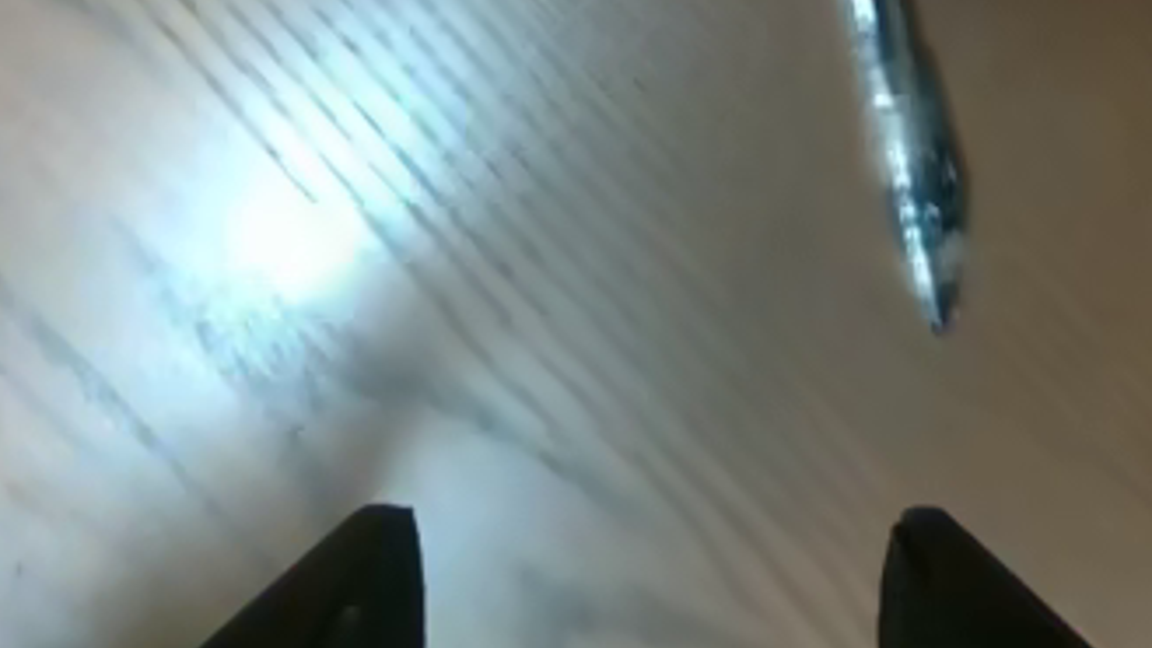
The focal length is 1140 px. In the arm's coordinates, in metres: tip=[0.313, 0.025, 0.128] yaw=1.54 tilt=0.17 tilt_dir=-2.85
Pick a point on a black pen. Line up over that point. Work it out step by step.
Black pen: at (919, 159)
Spot straight below the gripper: (677, 130)
Offset right in the image ≈ 0.047 m
Offset up in the image ≈ -0.003 m
Image right, in the arm's axes = (cos(yaw), sin(yaw)) = (cos(1.54), sin(1.54)) = (0.031, 1.000)
Image up, in the arm's axes = (-sin(yaw), cos(yaw)) = (-1.000, 0.031)
Move = offset right × image right + offset up × image up = 0.047 × (0.031, 1.000) + (-0.003) × (-1.000, 0.031) = (0.004, 0.047) m
Goal = tip + move = (0.313, 0.025) + (0.004, 0.047) = (0.317, 0.072) m
Distance to move = √(0.004² + 0.047²) = 0.047 m
Lined up before the move (within 0.02 m)? 0.047 ≥ 0.02, so no
